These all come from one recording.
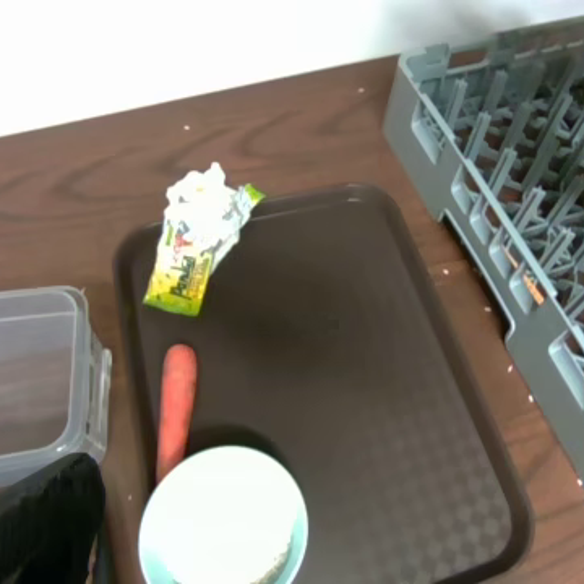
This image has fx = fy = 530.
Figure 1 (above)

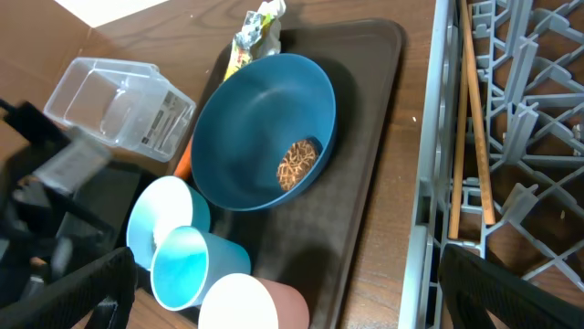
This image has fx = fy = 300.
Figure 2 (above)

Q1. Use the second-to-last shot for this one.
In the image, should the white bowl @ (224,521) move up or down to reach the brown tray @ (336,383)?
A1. up

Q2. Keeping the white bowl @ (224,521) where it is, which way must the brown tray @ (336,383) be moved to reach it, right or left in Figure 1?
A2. left

